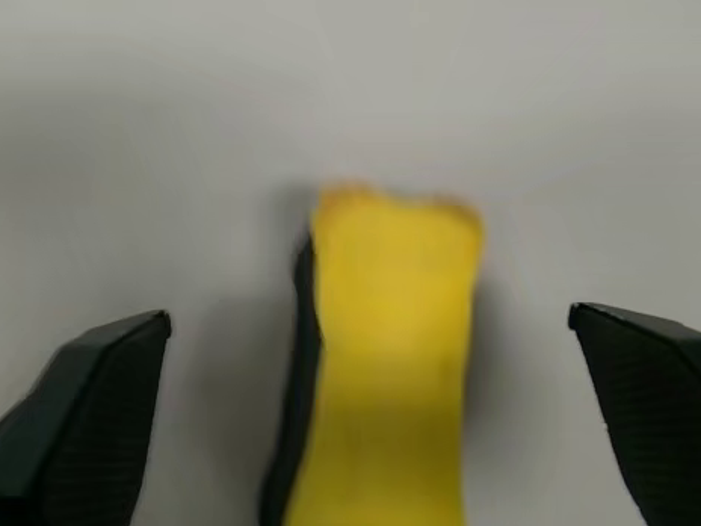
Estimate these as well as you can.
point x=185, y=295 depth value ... 13 centimeters.
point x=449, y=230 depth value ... 13 centimeters.
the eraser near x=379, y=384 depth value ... 12 centimeters.
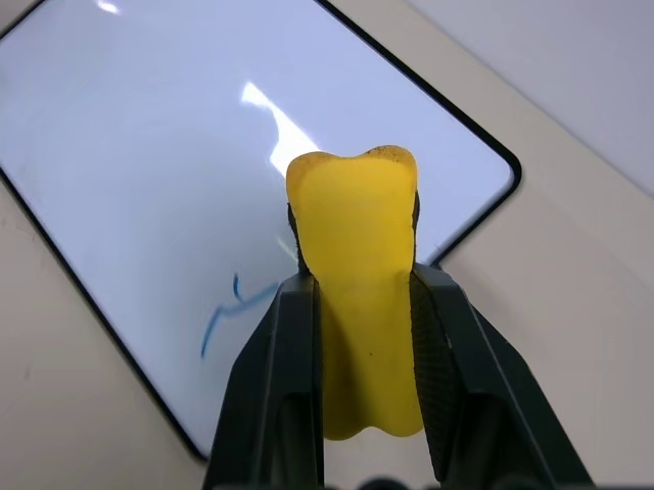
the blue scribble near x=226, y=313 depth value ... 20 centimeters.
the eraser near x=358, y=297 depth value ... 9 centimeters.
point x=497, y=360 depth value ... 7 centimeters.
